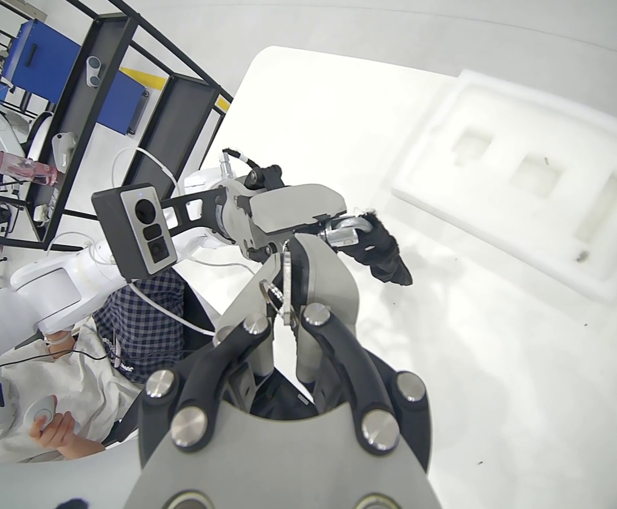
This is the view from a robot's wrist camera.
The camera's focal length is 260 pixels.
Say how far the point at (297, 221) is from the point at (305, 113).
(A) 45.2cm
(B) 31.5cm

A

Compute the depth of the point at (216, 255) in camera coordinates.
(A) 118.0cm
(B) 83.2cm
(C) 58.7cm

C

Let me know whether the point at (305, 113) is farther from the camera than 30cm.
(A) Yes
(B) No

A

